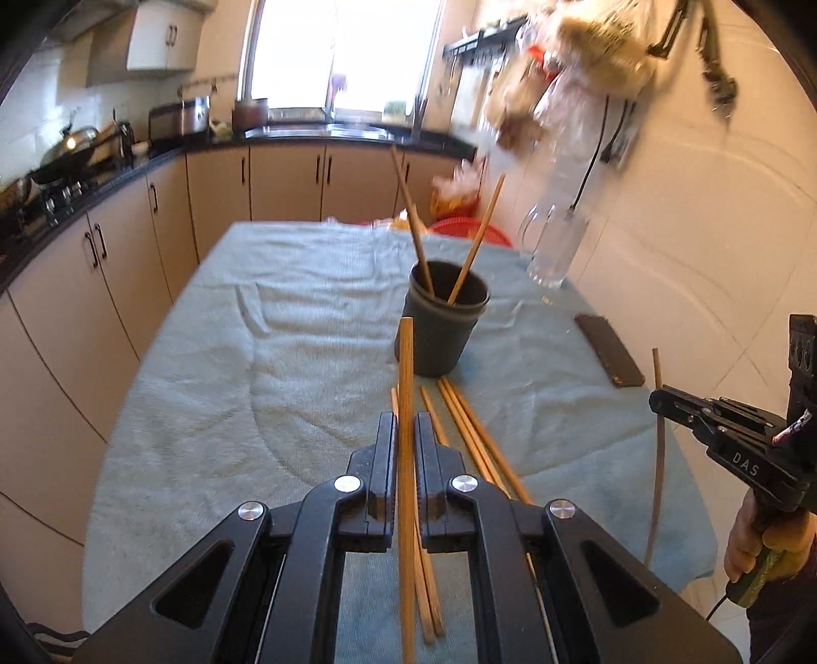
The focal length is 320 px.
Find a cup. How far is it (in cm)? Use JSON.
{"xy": [441, 319], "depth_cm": 28.3}
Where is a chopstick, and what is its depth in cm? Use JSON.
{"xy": [406, 409], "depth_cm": 11.9}
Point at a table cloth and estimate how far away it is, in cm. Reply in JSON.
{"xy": [286, 368], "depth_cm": 30.8}
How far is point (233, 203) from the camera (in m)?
1.285
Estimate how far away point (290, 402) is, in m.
0.279
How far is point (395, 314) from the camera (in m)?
0.408
